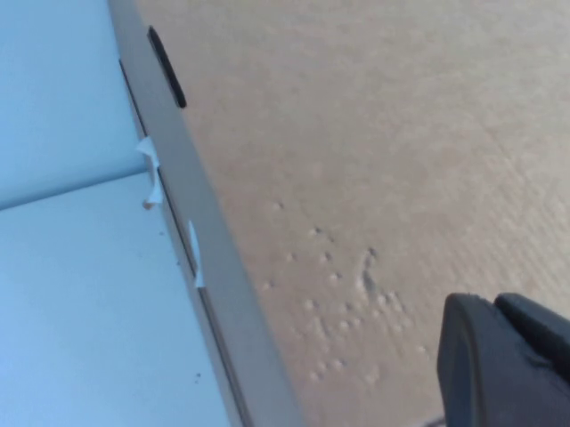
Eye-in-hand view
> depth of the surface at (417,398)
around 16.6 cm
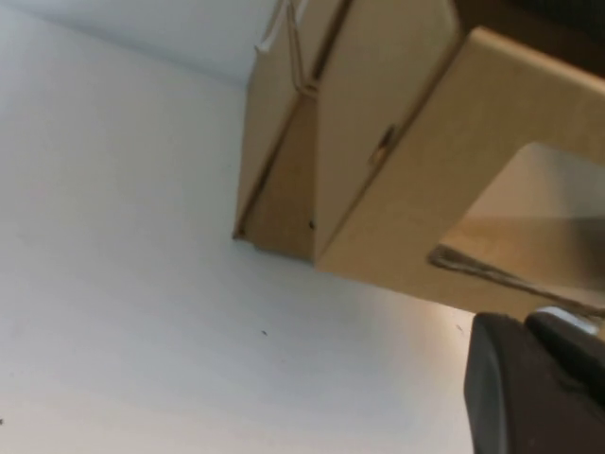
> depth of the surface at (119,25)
around 71.8 cm
